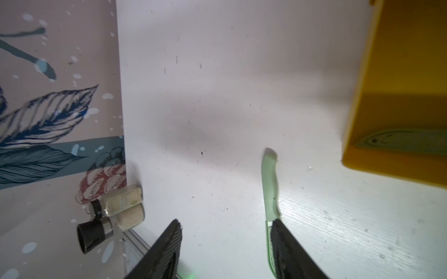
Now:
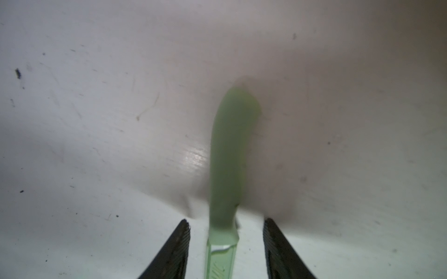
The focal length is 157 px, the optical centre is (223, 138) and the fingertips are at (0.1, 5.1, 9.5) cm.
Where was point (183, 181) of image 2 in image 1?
[254, 190]
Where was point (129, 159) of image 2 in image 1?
[233, 181]
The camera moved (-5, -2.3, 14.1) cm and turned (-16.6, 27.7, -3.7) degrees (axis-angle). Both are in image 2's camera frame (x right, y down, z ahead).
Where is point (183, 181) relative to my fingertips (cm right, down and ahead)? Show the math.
In image 1: (254, 190)
Lens distortion: small, but non-square pixels can throw off triangulation
Depth ≈ 9.3 cm
Right of the camera ≈ -2.4 cm
Down from the camera ≈ 2.4 cm
Offset = (right, down, depth) - fingertips = (-2.4, 2.4, 9.3) - (0.1, 5.1, 9.5) = (-2.5, -2.7, -0.2) cm
Would the fingertips close on that exact spot? no
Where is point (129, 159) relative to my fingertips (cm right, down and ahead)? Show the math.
In image 1: (233, 181)
Lens distortion: small, but non-square pixels can throw off triangulation
Depth ≈ 9.1 cm
Right of the camera = (x - centre x) × depth / focal length = (129 - 223) × 9.1 / 157 = -5.4 cm
Down from the camera = (y - centre y) × depth / focal length = (159 - 138) × 9.1 / 157 = 1.2 cm
Offset = (right, down, depth) - fingertips = (-5.4, 1.2, 9.1) - (0.1, 5.1, 9.5) = (-5.5, -3.9, -0.4) cm
Would the fingertips close on that exact spot? no
